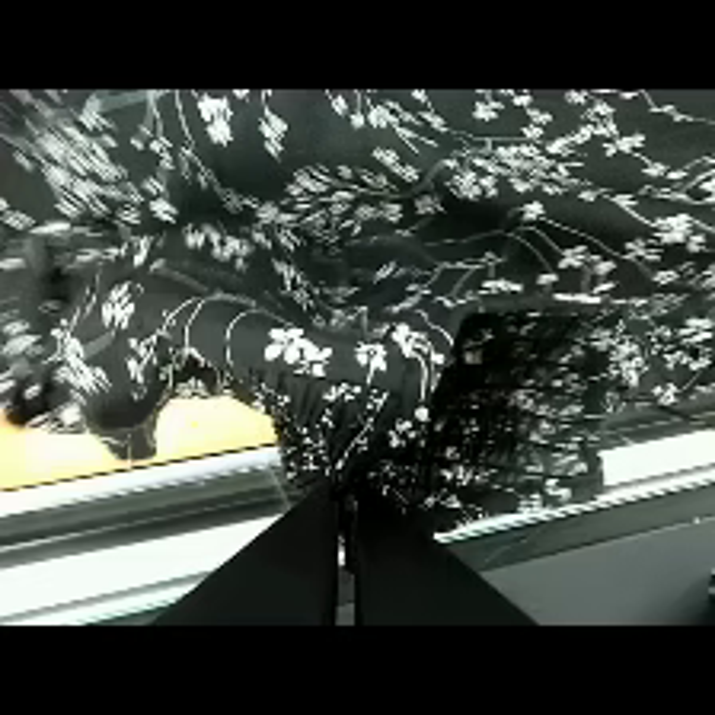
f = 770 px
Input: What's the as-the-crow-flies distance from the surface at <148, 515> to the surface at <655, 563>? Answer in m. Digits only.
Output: 0.326
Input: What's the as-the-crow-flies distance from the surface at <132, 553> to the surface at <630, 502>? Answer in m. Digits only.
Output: 0.303
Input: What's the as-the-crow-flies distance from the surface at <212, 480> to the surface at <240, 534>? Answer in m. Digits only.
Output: 0.039
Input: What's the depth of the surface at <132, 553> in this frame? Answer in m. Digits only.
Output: 0.410
